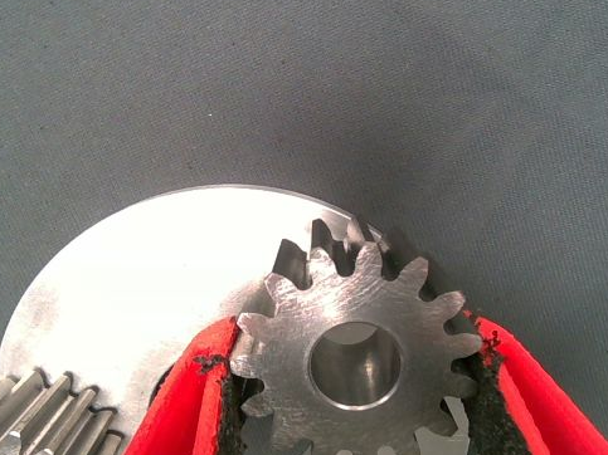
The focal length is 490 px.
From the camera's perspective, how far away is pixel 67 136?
125 millimetres

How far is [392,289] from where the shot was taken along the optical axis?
0.076 metres

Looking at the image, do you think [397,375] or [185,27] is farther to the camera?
[185,27]

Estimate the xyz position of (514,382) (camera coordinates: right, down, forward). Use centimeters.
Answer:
(3.2, 2.4, 7.4)

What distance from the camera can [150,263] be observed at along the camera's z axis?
0.127m

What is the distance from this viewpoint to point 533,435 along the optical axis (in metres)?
0.066

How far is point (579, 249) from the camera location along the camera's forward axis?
136mm

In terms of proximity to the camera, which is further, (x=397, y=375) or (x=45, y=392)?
(x=45, y=392)

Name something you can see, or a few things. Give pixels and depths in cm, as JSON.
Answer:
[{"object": "smaller gear", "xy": [355, 367], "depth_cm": 8.7}, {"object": "plate", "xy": [139, 285], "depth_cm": 12.9}]

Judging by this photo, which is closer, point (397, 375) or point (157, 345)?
point (397, 375)

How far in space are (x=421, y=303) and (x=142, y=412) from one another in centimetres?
9.6

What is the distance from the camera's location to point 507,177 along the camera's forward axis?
0.130 m

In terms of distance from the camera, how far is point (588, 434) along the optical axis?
0.064 metres

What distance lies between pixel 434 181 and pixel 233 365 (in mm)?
78

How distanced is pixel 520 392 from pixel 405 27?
0.090 m

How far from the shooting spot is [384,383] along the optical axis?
0.269 ft

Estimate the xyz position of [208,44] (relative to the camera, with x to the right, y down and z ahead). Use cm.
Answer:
(-2.4, -4.7, 12.1)

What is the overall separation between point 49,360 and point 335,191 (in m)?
0.090
